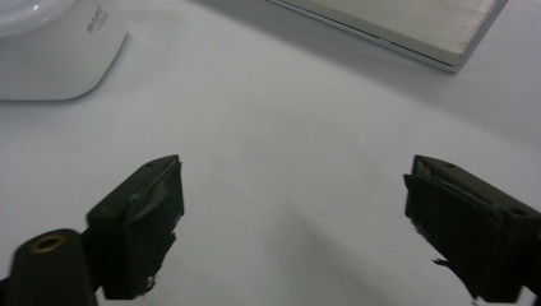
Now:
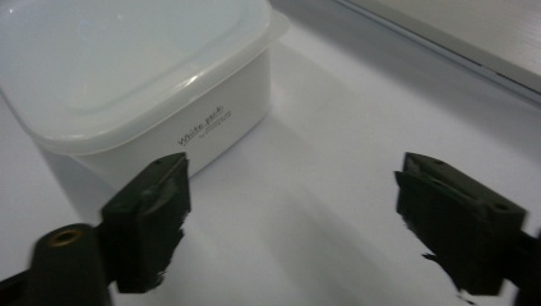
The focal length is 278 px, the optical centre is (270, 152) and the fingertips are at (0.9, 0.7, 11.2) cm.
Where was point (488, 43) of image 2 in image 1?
[381, 20]
